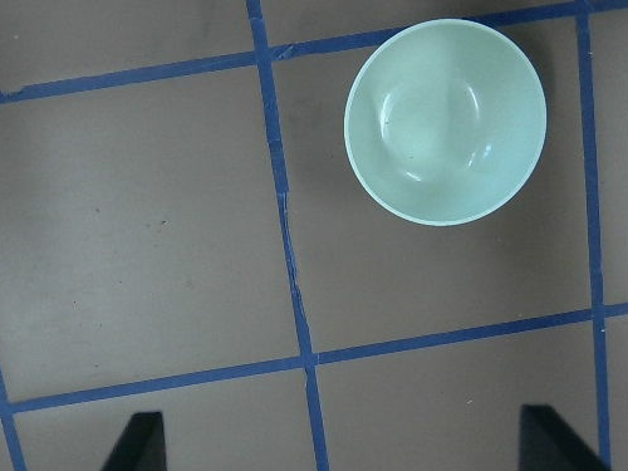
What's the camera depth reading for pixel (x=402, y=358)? The distance from the camera to pixel (x=402, y=358) comes out to 48.3 centimeters.
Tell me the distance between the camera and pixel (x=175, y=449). In camera coordinates, pixel (x=175, y=449) has a depth of 48.7 centimeters.
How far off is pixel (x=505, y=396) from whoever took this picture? The distance between the lens and pixel (x=505, y=396) is 49.7 centimeters.
